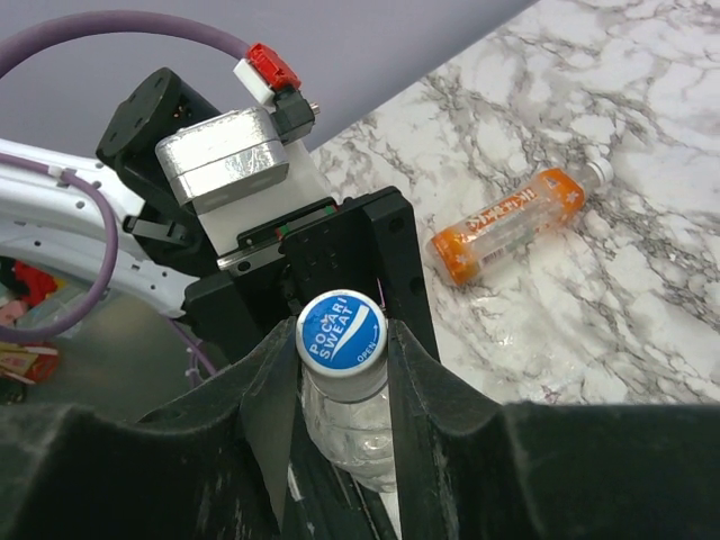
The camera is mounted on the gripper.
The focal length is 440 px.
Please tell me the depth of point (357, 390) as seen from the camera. 14.6 centimetres.
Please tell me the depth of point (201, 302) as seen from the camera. 18.1 centimetres.
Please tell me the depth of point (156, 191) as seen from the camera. 23.8 centimetres.
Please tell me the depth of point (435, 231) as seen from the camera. 59.2 centimetres.
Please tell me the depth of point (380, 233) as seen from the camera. 19.9 centimetres.
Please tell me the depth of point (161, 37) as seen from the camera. 56.8 centimetres.
